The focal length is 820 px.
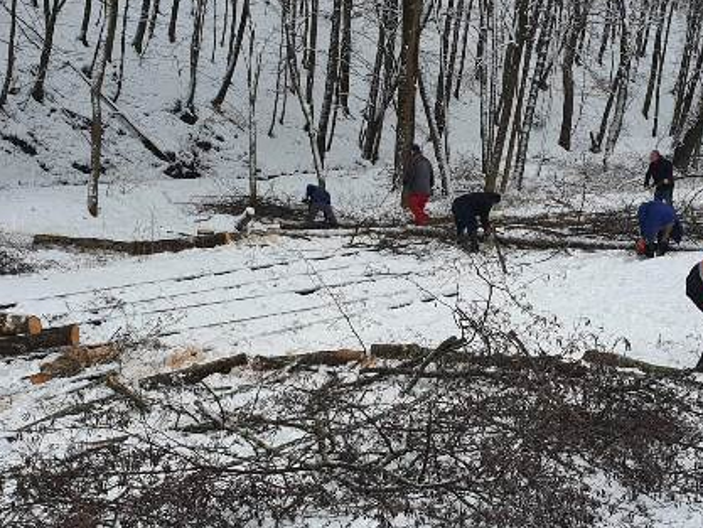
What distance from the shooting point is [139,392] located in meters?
7.97

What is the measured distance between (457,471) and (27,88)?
24.3 m

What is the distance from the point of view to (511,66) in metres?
21.4

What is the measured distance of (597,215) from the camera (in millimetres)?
17386

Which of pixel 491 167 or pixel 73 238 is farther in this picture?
pixel 491 167

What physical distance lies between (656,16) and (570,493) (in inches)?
1242

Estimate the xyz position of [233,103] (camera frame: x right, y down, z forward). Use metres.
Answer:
(-4.30, -5.85, 31.20)

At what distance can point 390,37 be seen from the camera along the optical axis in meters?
25.5

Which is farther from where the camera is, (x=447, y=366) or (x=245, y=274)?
(x=245, y=274)

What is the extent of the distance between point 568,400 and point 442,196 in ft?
52.8

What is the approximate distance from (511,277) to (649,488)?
7.73 m

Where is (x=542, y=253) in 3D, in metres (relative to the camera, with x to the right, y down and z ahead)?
(3.55, -0.18, 15.06)

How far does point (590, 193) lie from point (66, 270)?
14.0 meters

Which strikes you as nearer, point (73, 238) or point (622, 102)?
point (73, 238)

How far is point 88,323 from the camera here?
10.8 meters

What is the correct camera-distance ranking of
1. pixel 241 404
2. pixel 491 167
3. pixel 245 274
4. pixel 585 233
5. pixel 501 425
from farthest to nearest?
1. pixel 491 167
2. pixel 585 233
3. pixel 245 274
4. pixel 241 404
5. pixel 501 425

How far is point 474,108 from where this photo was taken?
3665 centimetres

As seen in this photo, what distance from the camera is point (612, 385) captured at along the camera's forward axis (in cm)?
721

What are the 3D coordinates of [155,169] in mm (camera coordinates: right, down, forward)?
(-6045, -2886, 26306)

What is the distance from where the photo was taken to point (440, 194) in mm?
23282

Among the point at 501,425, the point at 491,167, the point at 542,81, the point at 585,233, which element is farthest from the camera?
the point at 542,81

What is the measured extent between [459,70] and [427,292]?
24.7 m

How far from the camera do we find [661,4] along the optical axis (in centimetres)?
3378
